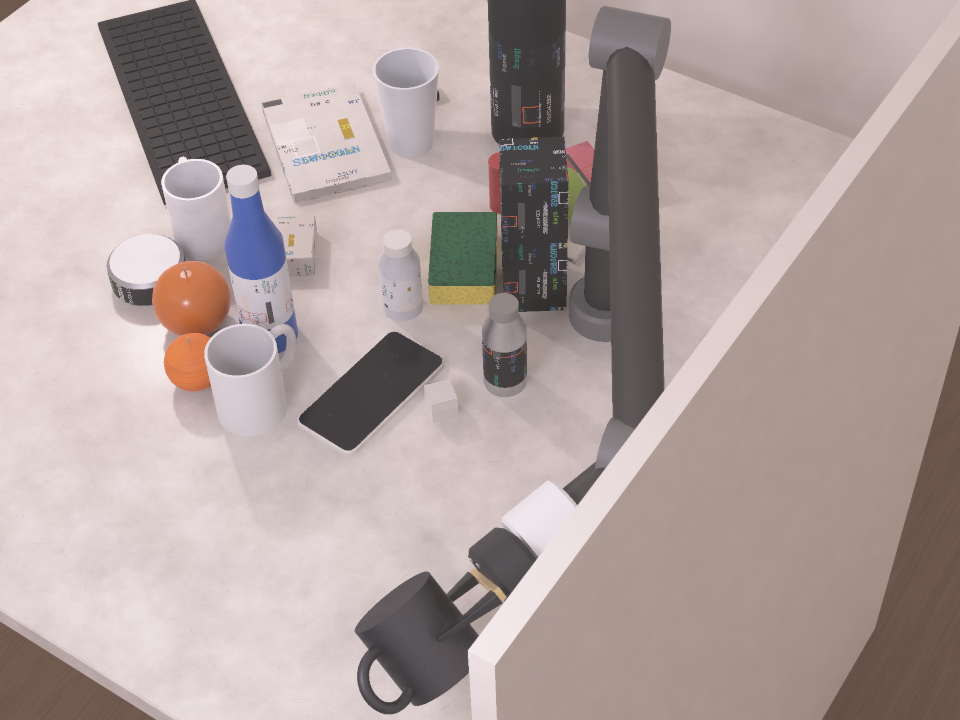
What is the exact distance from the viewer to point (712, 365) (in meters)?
1.188

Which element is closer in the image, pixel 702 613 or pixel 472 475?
pixel 702 613

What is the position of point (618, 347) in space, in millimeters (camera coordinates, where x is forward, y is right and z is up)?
(1443, 120, 11)

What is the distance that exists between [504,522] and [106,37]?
1.043 meters

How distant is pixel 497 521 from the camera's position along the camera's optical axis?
1625 mm

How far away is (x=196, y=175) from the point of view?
1864mm

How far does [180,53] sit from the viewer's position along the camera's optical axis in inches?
82.67

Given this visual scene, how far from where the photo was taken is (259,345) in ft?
5.573

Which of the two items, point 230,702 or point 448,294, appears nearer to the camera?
point 230,702

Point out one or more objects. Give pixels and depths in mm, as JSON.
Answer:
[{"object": "bottle", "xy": [504, 347], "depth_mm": 1671}, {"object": "keyboard", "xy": [180, 91], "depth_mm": 2050}]

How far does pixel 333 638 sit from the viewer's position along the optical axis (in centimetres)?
154.2

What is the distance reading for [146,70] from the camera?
6.806 ft

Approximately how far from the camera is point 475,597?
1567 mm

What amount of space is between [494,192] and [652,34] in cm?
38.7

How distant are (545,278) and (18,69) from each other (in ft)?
2.591

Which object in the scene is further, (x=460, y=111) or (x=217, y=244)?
(x=460, y=111)

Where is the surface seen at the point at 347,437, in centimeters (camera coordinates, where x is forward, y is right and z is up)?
(168.9, -13.4, -7.9)

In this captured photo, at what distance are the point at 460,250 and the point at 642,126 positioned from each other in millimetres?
359
